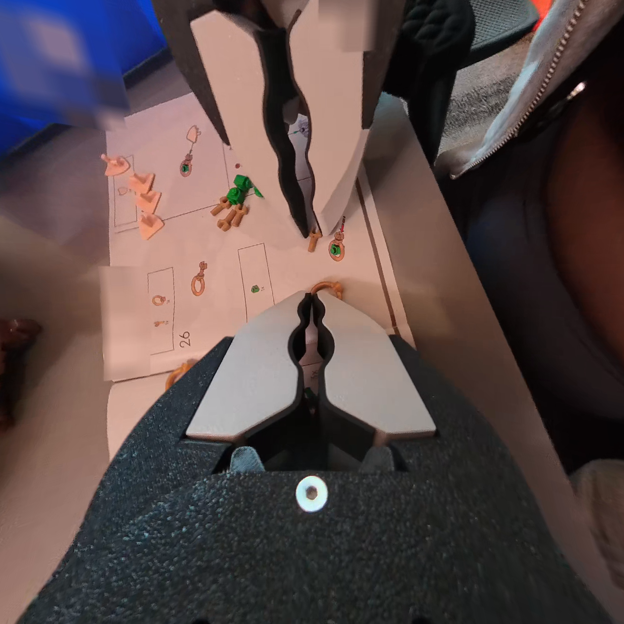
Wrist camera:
Which is nearer in depth, the spot at (259,168) or the spot at (73,391)? Reply in plain English. Answer: The spot at (259,168), it seems.
How far does the camera sit from the spot at (88,158)? Reply in plain English. Answer: Approximately 19.6 centimetres.
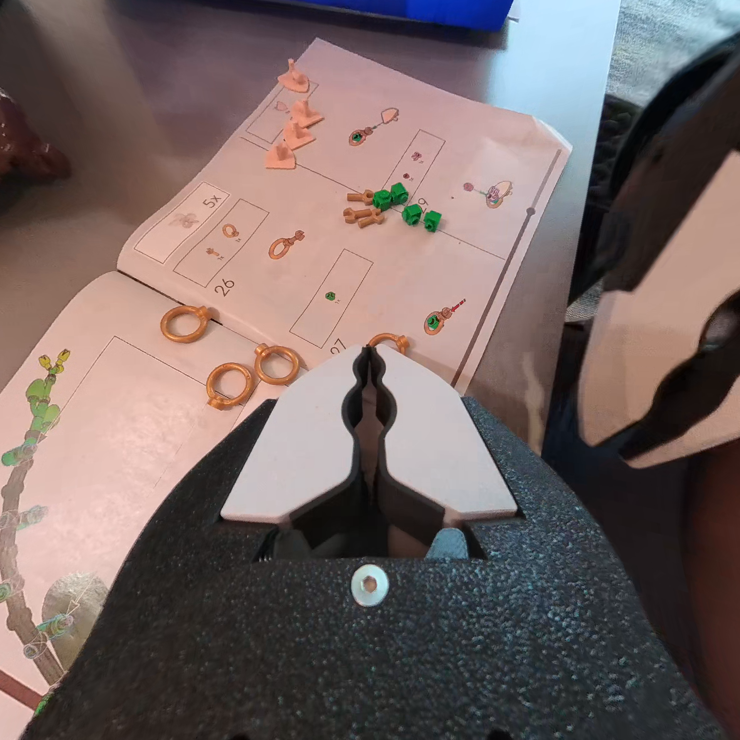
Which is nearer in depth, the spot at (664,422) or the spot at (169,144)? Reply in plain English. Answer: The spot at (664,422), it seems.
How far does the camera sit from the spot at (373,311)? Reply in plain English. Answer: Approximately 15.2 centimetres.
